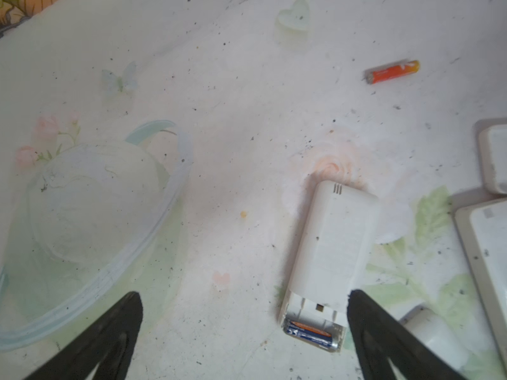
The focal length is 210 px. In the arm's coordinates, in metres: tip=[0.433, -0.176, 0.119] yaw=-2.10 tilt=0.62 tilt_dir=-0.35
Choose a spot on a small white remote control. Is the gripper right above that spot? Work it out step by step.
Small white remote control: at (331, 250)
Spot straight below the gripper: (257, 258)
Offset right in the image ≈ 0.063 m
Offset up in the image ≈ 0.010 m
Image right, in the arm's axes = (cos(yaw), sin(yaw)) = (cos(-2.10), sin(-2.10)) = (-0.505, -0.863)
Image up, in the arm's axes = (-sin(yaw), cos(yaw)) = (0.863, -0.505)
Move = offset right · image right + offset up · image up = 0.063 · (-0.505, -0.863) + 0.010 · (0.863, -0.505) = (-0.023, -0.059) m
New position = tip + move = (0.433, -0.176) + (-0.023, -0.059) = (0.410, -0.235) m
Distance to move = √((-0.023)² + (-0.059)²) = 0.063 m
Lined up (within 0.02 m)? 0.063 ≥ 0.02, so no
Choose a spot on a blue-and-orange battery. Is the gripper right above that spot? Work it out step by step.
Blue-and-orange battery: at (310, 332)
Spot straight below the gripper: (257, 258)
Offset right in the image ≈ 0.043 m
Offset up in the image ≈ -0.055 m
Image right, in the arm's axes = (cos(yaw), sin(yaw)) = (cos(-2.10), sin(-2.10)) = (-0.505, -0.863)
Image up, in the arm's axes = (-sin(yaw), cos(yaw)) = (0.863, -0.505)
Move = offset right · image right + offset up · image up = 0.043 · (-0.505, -0.863) + (-0.055) · (0.863, -0.505) = (-0.069, -0.009) m
New position = tip + move = (0.433, -0.176) + (-0.069, -0.009) = (0.364, -0.185) m
Distance to move = √((-0.069)² + (-0.009)²) = 0.070 m
Lined up (within 0.02 m)? 0.070 ≥ 0.02, so no
